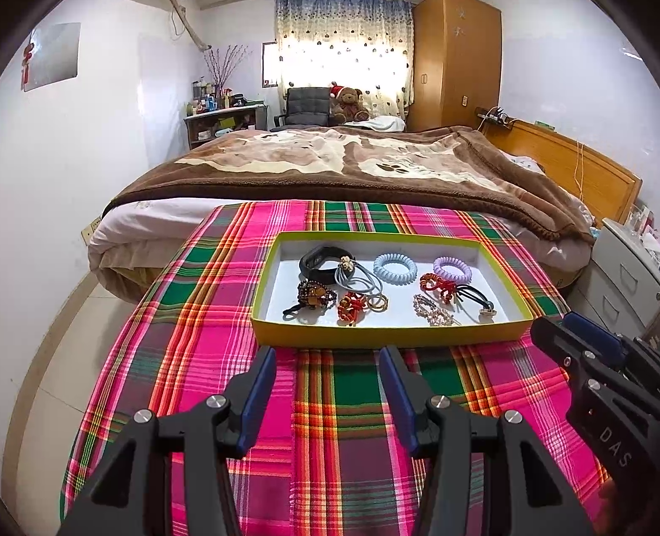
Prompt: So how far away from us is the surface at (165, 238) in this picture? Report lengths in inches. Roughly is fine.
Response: roughly 22 in

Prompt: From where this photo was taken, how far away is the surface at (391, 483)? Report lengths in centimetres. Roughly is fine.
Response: roughly 13 cm

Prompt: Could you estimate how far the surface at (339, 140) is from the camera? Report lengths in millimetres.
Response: roughly 1337 mm

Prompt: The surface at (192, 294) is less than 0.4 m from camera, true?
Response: yes

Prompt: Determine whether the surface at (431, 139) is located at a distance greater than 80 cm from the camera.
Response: yes

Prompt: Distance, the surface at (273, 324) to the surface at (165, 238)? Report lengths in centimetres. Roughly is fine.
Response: roughly 52 cm

